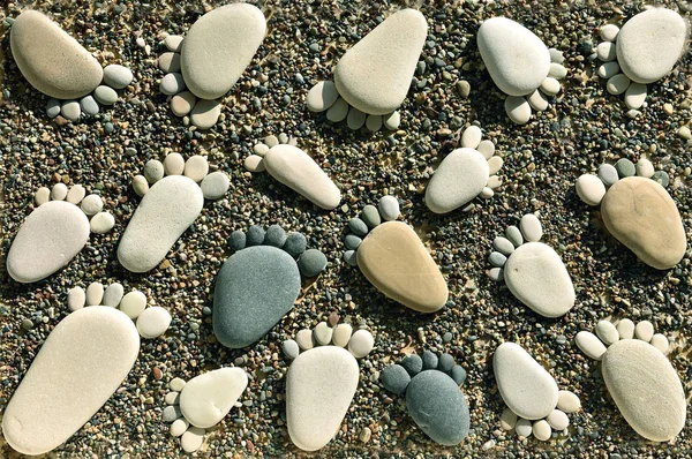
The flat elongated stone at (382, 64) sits 75.2 centimetres from the camera.
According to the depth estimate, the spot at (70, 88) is 75.0 centimetres from the camera.
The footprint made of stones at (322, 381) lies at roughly 74.1 centimetres from the camera.
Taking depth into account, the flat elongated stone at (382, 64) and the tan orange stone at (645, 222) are 27.0 centimetres apart.
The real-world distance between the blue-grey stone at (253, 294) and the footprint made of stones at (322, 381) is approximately 9.6 centimetres.
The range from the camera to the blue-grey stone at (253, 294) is 73.6 centimetres.
